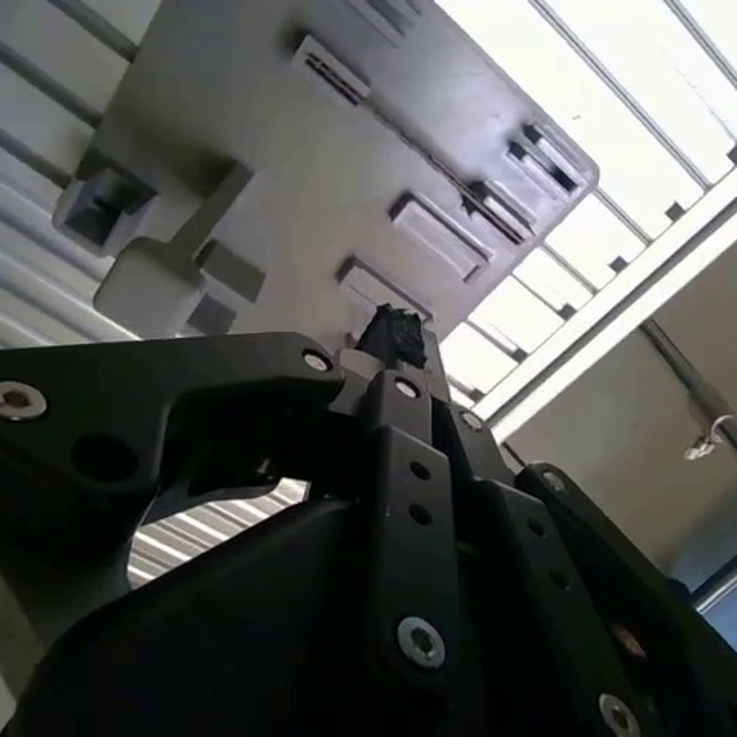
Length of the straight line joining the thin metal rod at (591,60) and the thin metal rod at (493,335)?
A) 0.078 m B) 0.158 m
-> B
